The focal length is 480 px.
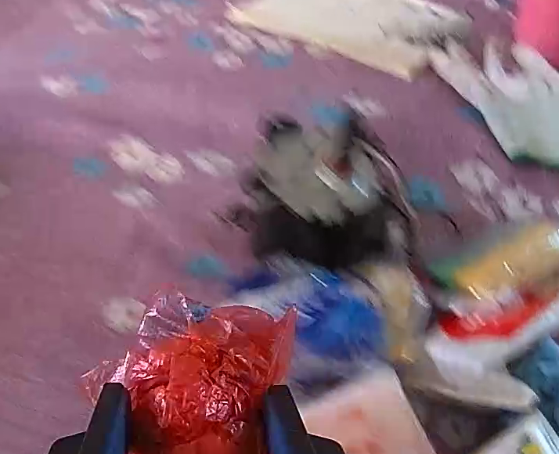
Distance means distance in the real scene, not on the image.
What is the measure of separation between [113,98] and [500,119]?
283 millimetres

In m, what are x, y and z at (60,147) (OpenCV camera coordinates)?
(-0.144, -0.056, 0.295)

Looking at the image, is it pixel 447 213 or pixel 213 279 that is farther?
pixel 447 213

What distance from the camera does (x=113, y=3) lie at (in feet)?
1.576

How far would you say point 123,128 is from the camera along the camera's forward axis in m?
0.309

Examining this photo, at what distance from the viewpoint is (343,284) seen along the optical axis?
0.653ft

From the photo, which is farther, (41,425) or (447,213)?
(447,213)

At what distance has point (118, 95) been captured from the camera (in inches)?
13.24

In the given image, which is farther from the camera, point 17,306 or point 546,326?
point 17,306

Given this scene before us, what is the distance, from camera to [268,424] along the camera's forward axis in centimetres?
10.2

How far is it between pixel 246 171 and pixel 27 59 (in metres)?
0.271

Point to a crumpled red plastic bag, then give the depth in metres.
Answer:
[200, 396], 0.108 metres

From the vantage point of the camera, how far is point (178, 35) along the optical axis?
0.414m

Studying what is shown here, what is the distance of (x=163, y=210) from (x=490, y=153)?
0.220m

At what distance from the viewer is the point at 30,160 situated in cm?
28.7

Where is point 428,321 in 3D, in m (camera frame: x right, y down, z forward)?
(0.063, 0.037, 0.190)

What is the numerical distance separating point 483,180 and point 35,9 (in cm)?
51.0

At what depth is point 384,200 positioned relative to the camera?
0.689 ft
